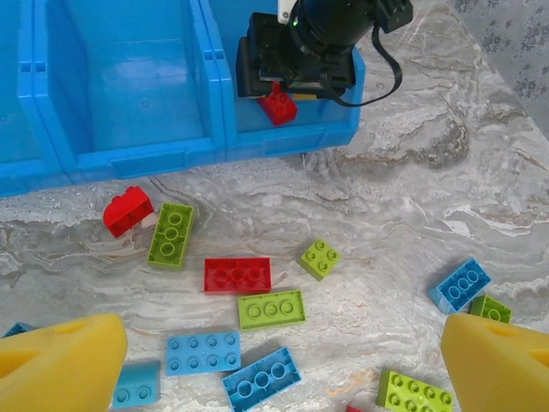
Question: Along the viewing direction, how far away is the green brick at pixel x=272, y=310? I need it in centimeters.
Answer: 32.8

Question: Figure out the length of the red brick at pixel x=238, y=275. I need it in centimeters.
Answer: 6.5

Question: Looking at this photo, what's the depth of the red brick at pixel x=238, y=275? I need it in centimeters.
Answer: 32.8

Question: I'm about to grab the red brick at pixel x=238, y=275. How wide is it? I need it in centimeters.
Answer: 3.4

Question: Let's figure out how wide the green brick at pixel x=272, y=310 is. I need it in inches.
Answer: 1.2

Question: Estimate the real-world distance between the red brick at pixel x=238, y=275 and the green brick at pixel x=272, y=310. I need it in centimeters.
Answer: 4.8

